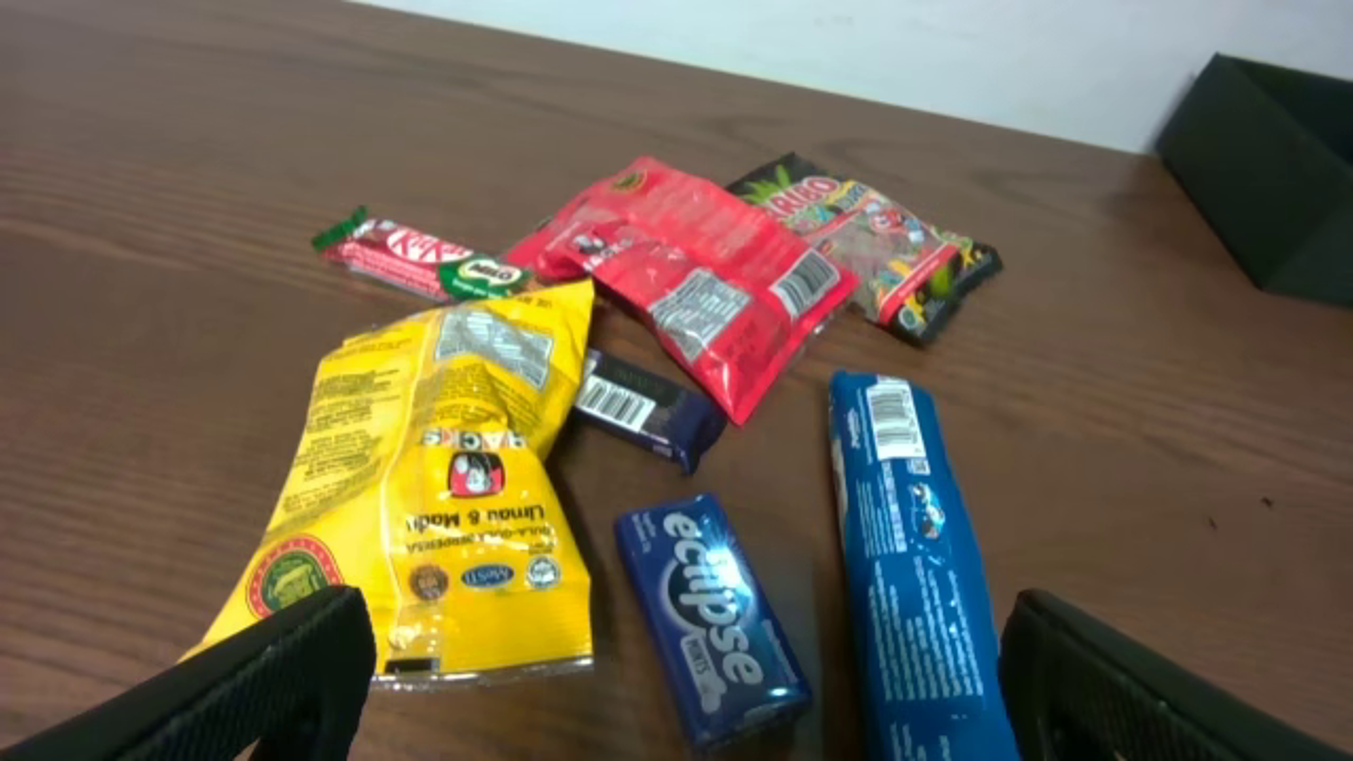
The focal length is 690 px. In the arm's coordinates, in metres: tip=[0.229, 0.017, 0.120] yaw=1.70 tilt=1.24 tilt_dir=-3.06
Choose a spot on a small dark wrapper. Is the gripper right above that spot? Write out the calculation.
Small dark wrapper: at (631, 402)
Going straight down, the gripper lands: below the picture
Offset right in the picture: about -0.004 m
Offset up in the picture: about 0.148 m
Picture right, in the arm's axes = (cos(yaw), sin(yaw)) = (cos(1.70), sin(1.70)) = (-0.129, 0.992)
Picture up, in the arm's axes = (-sin(yaw), cos(yaw)) = (-0.992, -0.129)
Move = offset right * picture right + offset up * picture up = -0.004 * (-0.129, 0.992) + 0.148 * (-0.992, -0.129) = (-0.146, -0.023) m
New position = tip + move = (0.229, 0.017) + (-0.146, -0.023) = (0.083, -0.006) m
Distance to move = sqrt((-0.146)^2 + (-0.023)^2) = 0.148 m
Lined up (within 0.02 m)? 0.148 >= 0.02, so no
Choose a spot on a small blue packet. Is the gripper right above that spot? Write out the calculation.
Small blue packet: at (734, 677)
Going straight down, the gripper lands: below the picture
Offset right in the picture: about 0.032 m
Offset up in the picture: about 0.038 m
Picture right, in the arm's axes = (cos(yaw), sin(yaw)) = (cos(1.70), sin(1.70)) = (-0.129, 0.992)
Picture up, in the arm's axes = (-sin(yaw), cos(yaw)) = (-0.992, -0.129)
Move = offset right * picture right + offset up * picture up = 0.032 * (-0.129, 0.992) + 0.038 * (-0.992, -0.129) = (-0.042, 0.027) m
New position = tip + move = (0.229, 0.017) + (-0.042, 0.027) = (0.187, 0.044) m
Distance to move = sqrt((-0.042)^2 + 0.027^2) = 0.050 m
Lined up (within 0.02 m)? 0.050 >= 0.02, so no
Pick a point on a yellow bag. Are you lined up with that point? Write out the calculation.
Yellow bag: at (415, 516)
Going straight down, the gripper lands: below the picture
Offset right in the picture: about -0.066 m
Offset up in the picture: about 0.071 m
Picture right, in the arm's axes = (cos(yaw), sin(yaw)) = (cos(1.70), sin(1.70)) = (-0.129, 0.992)
Picture up, in the arm's axes = (-sin(yaw), cos(yaw)) = (-0.992, -0.129)
Move = offset right * picture right + offset up * picture up = -0.066 * (-0.129, 0.992) + 0.071 * (-0.992, -0.129) = (-0.062, -0.075) m
New position = tip + move = (0.229, 0.017) + (-0.062, -0.075) = (0.167, -0.058) m
Distance to move = sqrt((-0.062)^2 + (-0.075)^2) = 0.097 m
Lined up (within 0.02 m)? 0.097 >= 0.02, so no
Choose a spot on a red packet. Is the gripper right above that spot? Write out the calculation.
Red packet: at (730, 286)
Going straight down, the gripper lands: below the picture
Offset right in the picture: about 0.036 m
Offset up in the picture: about 0.207 m
Picture right, in the arm's axes = (cos(yaw), sin(yaw)) = (cos(1.70), sin(1.70)) = (-0.129, 0.992)
Picture up, in the arm's axes = (-sin(yaw), cos(yaw)) = (-0.992, -0.129)
Move = offset right * picture right + offset up * picture up = 0.036 * (-0.129, 0.992) + 0.207 * (-0.992, -0.129) = (-0.210, 0.009) m
New position = tip + move = (0.229, 0.017) + (-0.210, 0.009) = (0.019, 0.026) m
Distance to move = sqrt((-0.210)^2 + 0.009^2) = 0.210 m
Lined up (within 0.02 m)? 0.210 >= 0.02, so no
